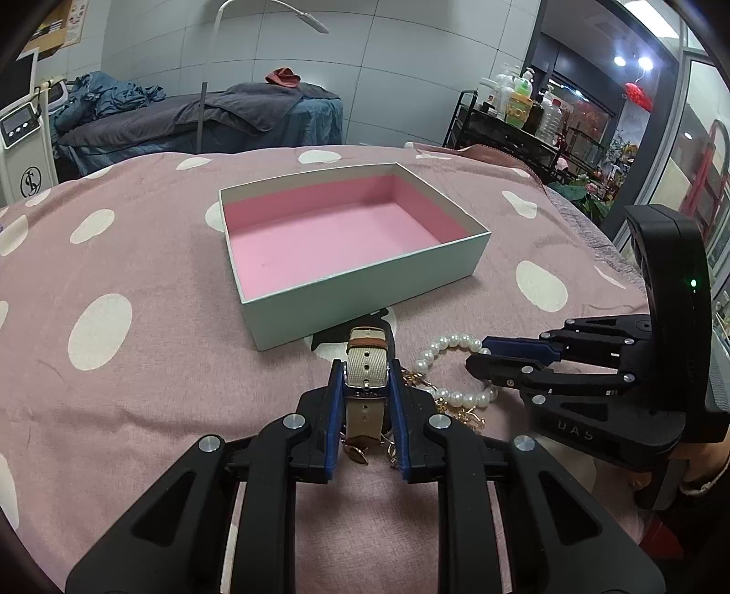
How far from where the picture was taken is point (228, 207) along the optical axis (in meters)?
0.233

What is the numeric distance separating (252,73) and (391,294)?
160.2 cm

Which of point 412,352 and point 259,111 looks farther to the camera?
point 259,111

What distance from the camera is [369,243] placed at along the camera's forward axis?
0.263 m

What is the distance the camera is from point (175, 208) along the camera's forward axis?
0.258 m

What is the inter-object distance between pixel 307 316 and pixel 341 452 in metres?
0.083

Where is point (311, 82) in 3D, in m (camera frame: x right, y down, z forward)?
(-0.264, -1.062, 1.097)

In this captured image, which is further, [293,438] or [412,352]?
[412,352]

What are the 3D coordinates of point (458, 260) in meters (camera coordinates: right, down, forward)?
(0.076, -0.028, 0.216)

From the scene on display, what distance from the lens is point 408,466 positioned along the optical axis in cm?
6.5

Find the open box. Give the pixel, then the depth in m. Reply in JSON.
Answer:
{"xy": [365, 292], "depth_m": 0.184}

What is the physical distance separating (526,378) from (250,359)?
0.163 meters

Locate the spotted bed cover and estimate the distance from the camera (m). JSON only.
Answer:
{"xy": [136, 389], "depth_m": 0.121}

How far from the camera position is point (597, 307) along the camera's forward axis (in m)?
0.236

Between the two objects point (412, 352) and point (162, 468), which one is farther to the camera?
point (412, 352)

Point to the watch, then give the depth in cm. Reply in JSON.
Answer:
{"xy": [366, 381], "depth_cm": 10.8}

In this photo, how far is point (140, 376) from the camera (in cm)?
12.8

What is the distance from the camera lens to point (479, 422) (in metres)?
0.148

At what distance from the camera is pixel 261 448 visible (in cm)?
6.5

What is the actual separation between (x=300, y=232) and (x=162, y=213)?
171 millimetres
